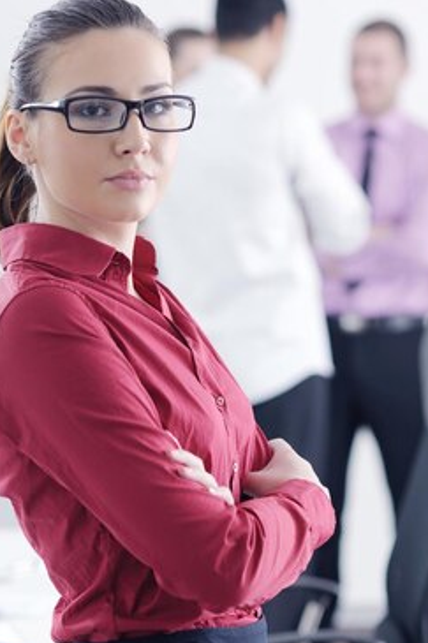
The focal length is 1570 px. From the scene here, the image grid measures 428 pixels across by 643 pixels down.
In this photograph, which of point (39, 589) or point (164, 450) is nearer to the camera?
point (164, 450)

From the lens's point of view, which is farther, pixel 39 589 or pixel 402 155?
pixel 402 155

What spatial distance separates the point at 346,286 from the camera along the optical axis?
447 cm

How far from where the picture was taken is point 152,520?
139 cm

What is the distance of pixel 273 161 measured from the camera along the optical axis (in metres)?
3.53

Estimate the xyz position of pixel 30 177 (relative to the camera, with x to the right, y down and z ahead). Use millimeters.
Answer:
(-191, -151, 1642)

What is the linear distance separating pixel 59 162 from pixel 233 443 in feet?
1.11

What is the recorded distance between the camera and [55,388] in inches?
54.9

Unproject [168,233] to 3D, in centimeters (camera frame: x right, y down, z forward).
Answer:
(-11, -20, 365)

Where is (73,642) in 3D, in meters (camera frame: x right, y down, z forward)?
(-0.13, 0.30, 1.46)

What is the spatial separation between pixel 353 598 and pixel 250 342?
1692mm

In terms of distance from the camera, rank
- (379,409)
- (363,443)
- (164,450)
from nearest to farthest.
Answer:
1. (164,450)
2. (379,409)
3. (363,443)

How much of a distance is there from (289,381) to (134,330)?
216 centimetres

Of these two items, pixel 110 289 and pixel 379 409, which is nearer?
pixel 110 289

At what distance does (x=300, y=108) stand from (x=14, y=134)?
6.80ft

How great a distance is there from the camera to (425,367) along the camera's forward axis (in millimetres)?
2757

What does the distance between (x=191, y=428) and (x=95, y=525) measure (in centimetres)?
15

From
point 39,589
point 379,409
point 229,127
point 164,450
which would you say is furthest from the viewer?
point 379,409

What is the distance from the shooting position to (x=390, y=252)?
4.55 m

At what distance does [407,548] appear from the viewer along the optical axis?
266 cm

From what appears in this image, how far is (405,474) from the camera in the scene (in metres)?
4.29

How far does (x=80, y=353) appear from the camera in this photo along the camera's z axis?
1403 millimetres

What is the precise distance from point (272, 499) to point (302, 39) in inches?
140
